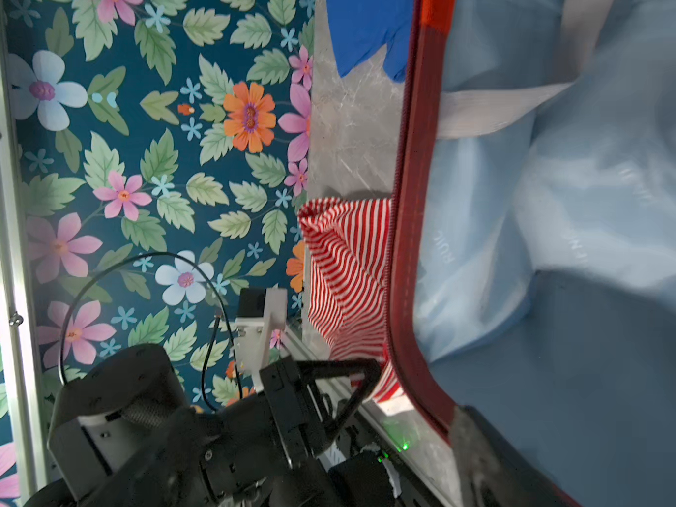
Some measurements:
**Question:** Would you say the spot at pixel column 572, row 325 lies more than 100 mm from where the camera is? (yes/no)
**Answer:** Yes

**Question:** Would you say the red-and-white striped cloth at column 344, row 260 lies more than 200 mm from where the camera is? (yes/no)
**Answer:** Yes

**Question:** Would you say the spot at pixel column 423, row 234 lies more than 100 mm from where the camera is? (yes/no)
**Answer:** Yes

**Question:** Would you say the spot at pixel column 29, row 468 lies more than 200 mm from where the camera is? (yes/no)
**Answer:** Yes

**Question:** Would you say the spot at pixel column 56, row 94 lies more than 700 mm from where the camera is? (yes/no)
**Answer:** No

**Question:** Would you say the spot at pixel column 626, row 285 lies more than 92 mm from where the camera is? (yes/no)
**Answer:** Yes

